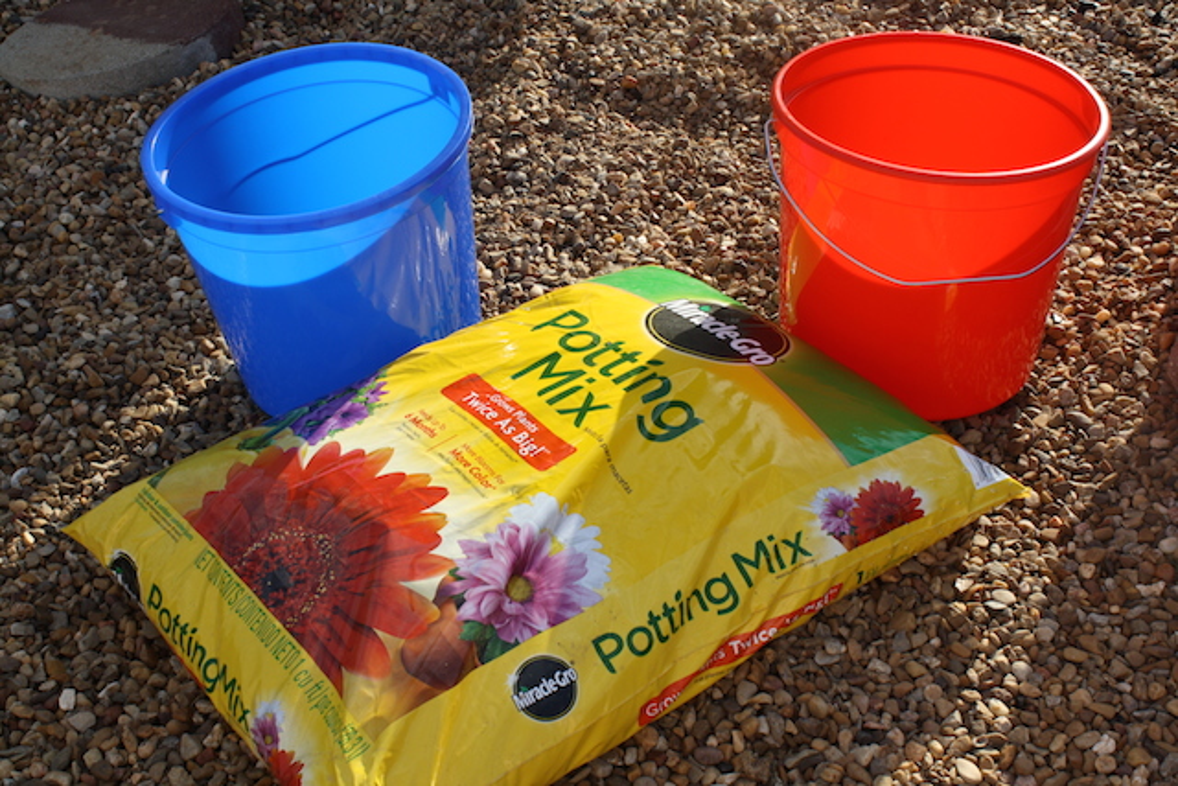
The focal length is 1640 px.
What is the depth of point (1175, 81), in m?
1.794
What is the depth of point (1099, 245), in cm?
160.7
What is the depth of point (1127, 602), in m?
1.303
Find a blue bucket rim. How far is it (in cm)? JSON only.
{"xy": [317, 216], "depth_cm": 127.4}
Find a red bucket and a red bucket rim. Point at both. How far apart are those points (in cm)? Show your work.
Red bucket: pixel (928, 207), depth: about 128.4 cm
Red bucket rim: pixel (923, 172), depth: about 125.9 cm
Difference in the image plane: about 2.6 cm
Depth difference = 128.4 - 125.9 = 2.5 cm
Total distance = sqrt(difference in the image plane^2 + depth difference^2) = sqrt(2.6^2 + 2.5^2) = 3.6 cm
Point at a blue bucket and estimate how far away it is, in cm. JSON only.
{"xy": [323, 210], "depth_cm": 131.7}
